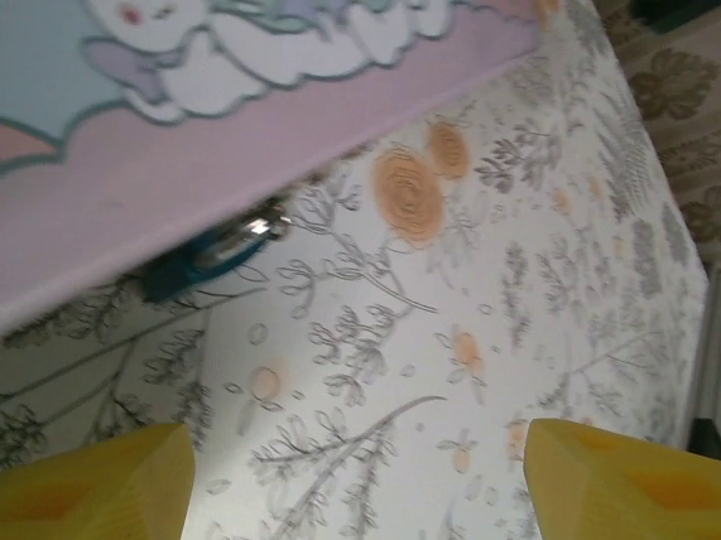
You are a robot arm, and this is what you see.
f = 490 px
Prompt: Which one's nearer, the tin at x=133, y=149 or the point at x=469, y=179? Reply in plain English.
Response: The nearer one is the tin at x=133, y=149.

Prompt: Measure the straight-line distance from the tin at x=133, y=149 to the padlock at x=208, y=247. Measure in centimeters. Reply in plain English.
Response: It's about 5.1 centimetres.

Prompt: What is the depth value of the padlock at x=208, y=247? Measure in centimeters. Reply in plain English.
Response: 9.7 centimetres.

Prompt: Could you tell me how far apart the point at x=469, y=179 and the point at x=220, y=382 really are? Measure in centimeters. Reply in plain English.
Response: That's roughly 15.0 centimetres.

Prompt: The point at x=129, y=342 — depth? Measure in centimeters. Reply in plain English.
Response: It's 11.4 centimetres away.

